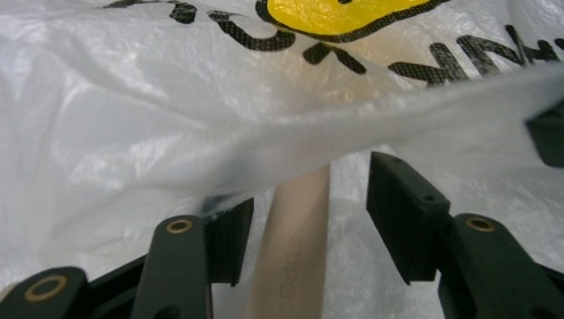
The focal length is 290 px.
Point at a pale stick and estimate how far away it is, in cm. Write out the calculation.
Location: (293, 253)
Endpoints: (263, 240), (326, 245)
Apparent size = √((326 − 263)² + (245 − 240)²) = 63 px
Physical size ≈ 1.8 cm
Distance = focal length × physical size / apparent size = 290 × 1.8 / 63 = 8.3 cm
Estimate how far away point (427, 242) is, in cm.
6.8
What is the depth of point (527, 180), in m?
0.136
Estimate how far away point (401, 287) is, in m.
0.094
